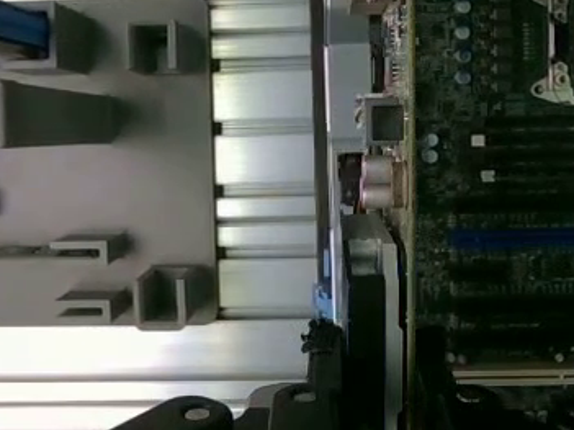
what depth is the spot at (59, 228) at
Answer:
0.428 m
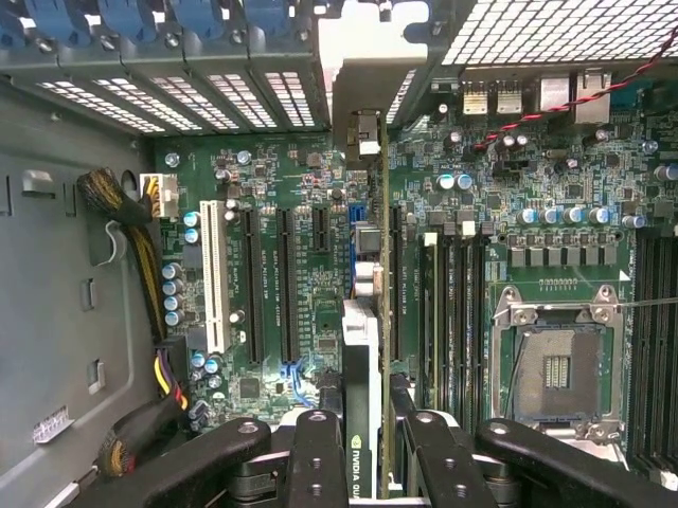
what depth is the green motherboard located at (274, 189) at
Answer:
0.241 m
